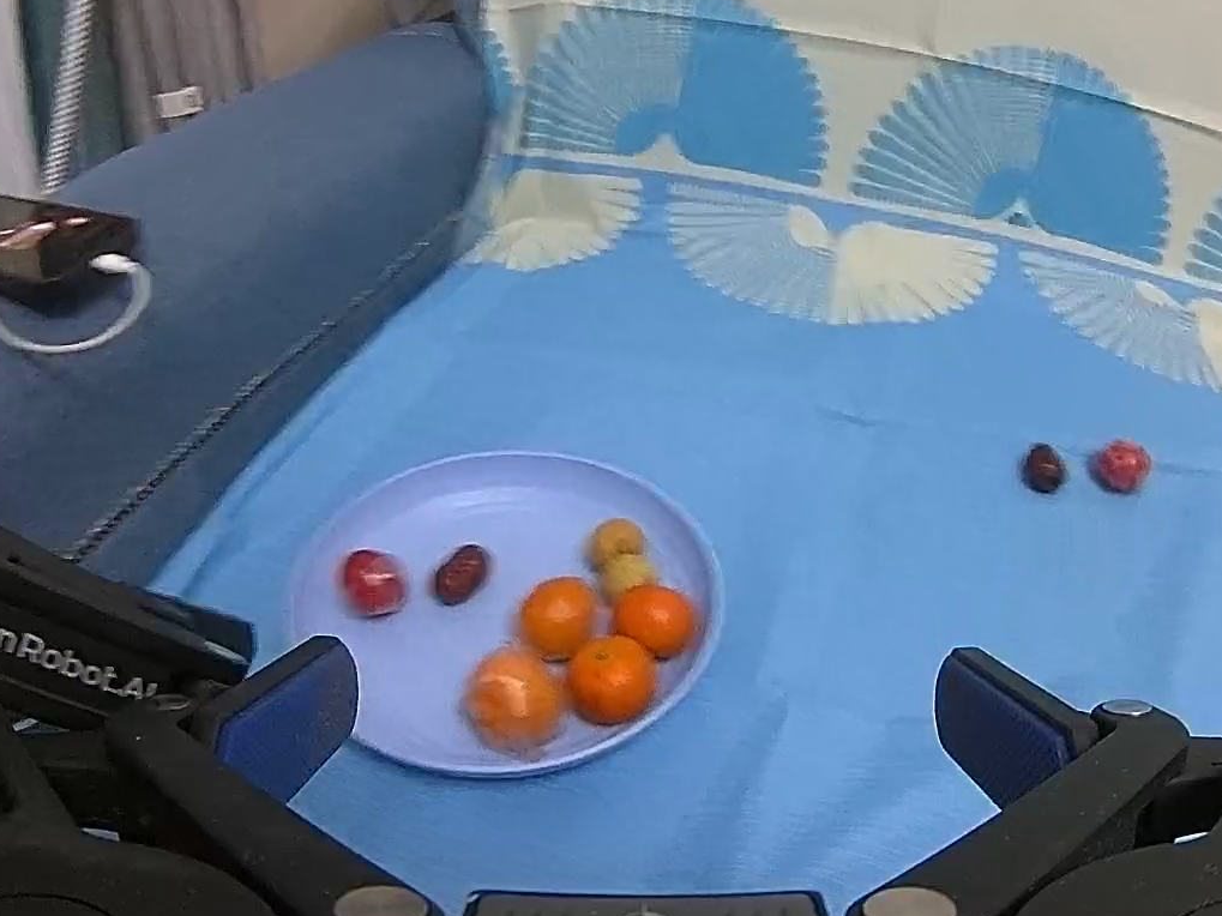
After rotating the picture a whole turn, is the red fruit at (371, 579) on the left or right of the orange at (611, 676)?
left

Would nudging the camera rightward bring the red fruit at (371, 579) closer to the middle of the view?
no

